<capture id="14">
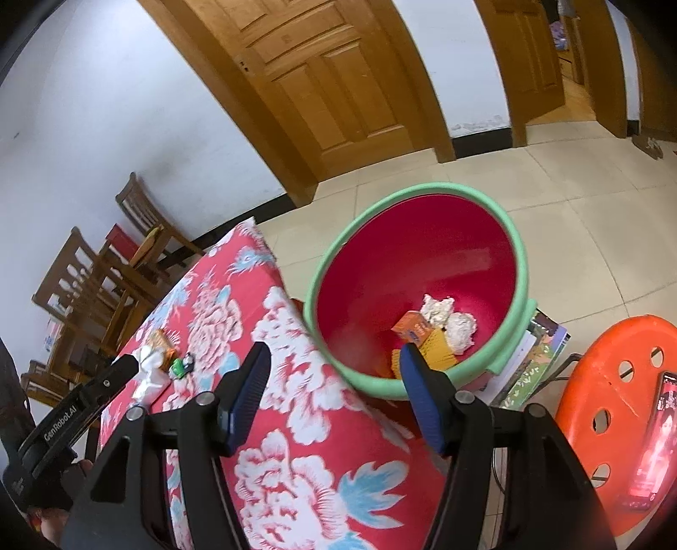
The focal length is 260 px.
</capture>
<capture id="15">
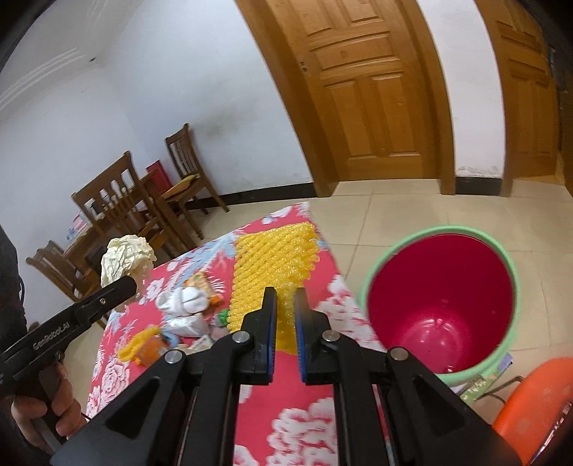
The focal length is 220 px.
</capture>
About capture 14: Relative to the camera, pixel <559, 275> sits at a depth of 23.8 inches.
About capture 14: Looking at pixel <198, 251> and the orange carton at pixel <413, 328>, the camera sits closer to the orange carton at pixel <413, 328>.
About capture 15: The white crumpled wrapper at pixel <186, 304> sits 11.9 inches from the camera.
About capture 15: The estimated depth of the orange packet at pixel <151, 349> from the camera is 9.0 inches.
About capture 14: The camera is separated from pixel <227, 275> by 14.9 inches.
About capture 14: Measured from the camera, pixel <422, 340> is 16.6 inches away.
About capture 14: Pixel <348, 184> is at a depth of 57.8 inches.
